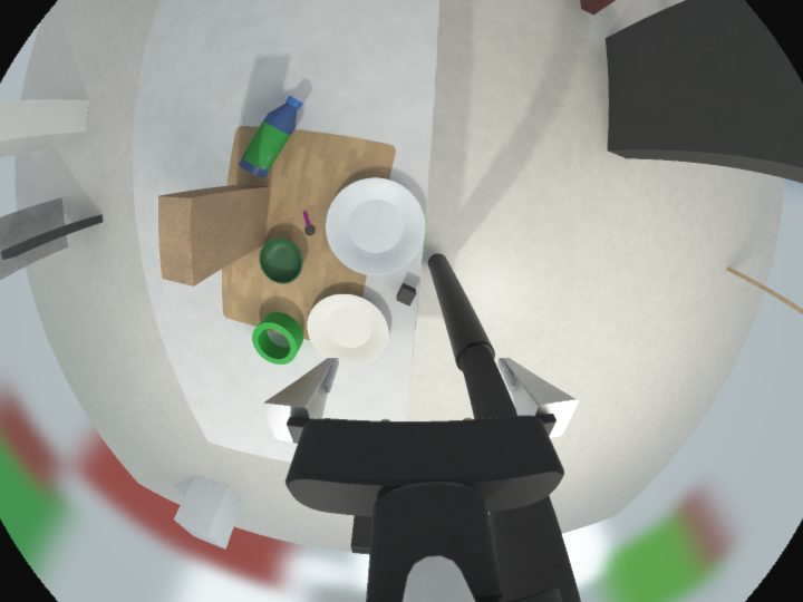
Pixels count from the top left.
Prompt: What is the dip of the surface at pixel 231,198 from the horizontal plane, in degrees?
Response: 90

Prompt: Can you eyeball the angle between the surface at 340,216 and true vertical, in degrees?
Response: 64

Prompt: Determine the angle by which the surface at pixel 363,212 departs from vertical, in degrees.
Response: 90

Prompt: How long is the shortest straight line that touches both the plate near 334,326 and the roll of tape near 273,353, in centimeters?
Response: 2.1

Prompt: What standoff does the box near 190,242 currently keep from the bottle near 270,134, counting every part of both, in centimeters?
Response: 1.8

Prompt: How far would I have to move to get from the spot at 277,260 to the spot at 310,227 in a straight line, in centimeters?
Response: 9.8

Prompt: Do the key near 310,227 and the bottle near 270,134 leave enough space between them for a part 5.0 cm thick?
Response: Yes

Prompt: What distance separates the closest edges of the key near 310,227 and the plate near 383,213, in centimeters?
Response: 3.3

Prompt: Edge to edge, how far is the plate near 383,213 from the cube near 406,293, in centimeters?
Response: 3.3

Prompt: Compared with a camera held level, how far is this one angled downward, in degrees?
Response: 66

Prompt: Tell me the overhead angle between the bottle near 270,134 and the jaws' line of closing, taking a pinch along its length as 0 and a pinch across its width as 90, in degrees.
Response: 53

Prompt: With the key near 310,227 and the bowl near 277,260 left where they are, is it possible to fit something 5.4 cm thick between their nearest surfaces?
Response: No

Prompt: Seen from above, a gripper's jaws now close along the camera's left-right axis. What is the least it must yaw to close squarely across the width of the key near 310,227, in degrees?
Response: 21

